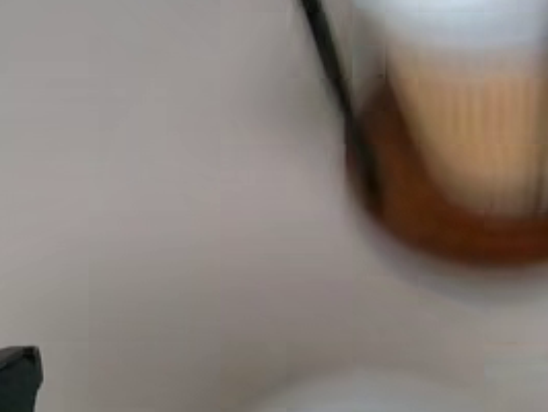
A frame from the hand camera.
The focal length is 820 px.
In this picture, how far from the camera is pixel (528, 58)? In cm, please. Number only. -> 20.9
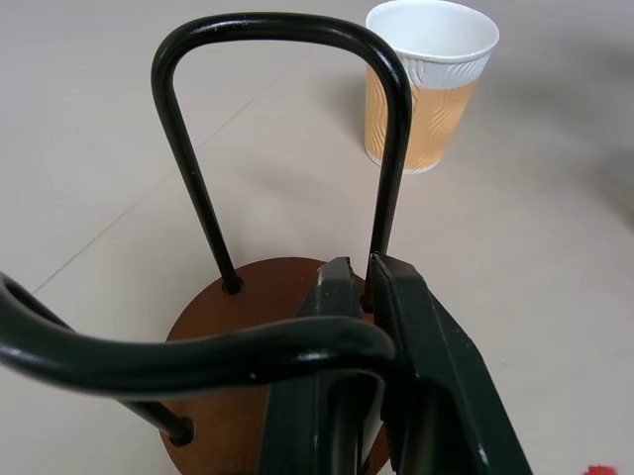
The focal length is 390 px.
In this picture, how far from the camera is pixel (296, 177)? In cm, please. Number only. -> 26.3
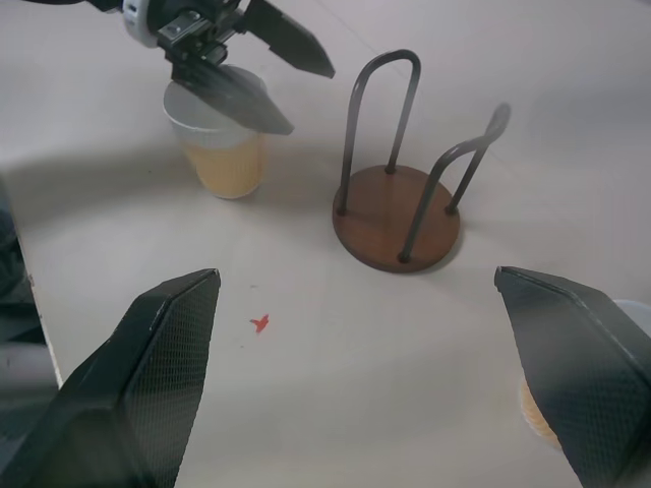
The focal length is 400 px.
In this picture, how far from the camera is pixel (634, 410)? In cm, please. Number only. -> 6.1
